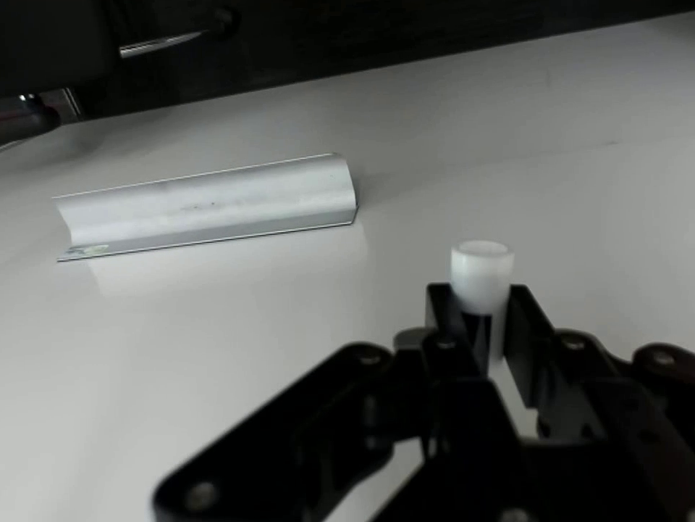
[request] Guess how far point (140, 101) is from the lens.
[reply] 62 in.
[request] Point (3, 80) — depth?
[reply] 43 in.
[request] Determine whether point (5, 53) is located at a distance greater than 18 in from the camera. Reply YES or NO.
[reply] YES.
[request] Depth reading at point (3, 190)?
[reply] 39 in.
[request] Less than 20 in from the camera: is that where point (522, 61) is? Reply YES or NO.
[reply] NO.
